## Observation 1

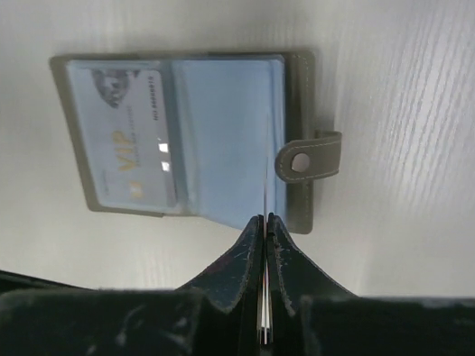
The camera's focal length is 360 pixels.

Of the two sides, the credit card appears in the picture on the left.
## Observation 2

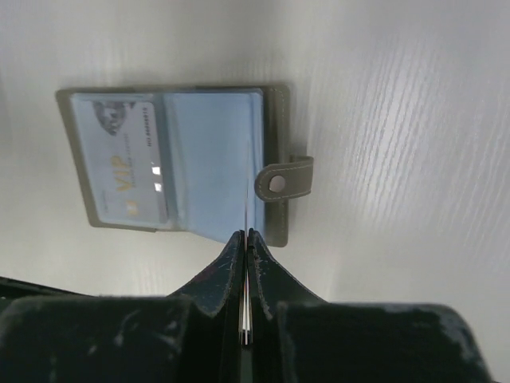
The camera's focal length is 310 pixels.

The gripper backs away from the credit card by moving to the right.
